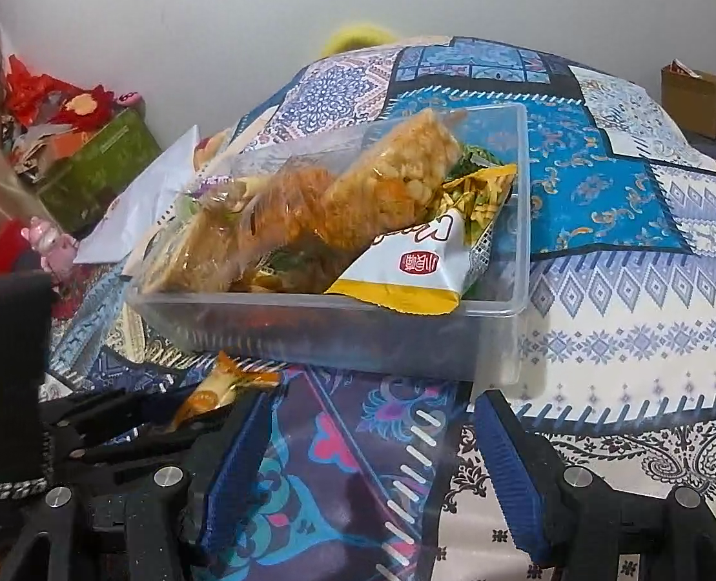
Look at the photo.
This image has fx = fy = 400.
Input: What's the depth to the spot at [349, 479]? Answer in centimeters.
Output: 17.2 centimeters
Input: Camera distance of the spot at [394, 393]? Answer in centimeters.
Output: 20.2 centimeters
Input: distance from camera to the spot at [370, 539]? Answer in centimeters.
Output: 14.7 centimeters
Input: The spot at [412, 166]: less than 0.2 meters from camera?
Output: yes
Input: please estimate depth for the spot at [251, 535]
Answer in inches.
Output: 6.4 inches
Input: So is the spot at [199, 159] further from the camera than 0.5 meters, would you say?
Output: yes
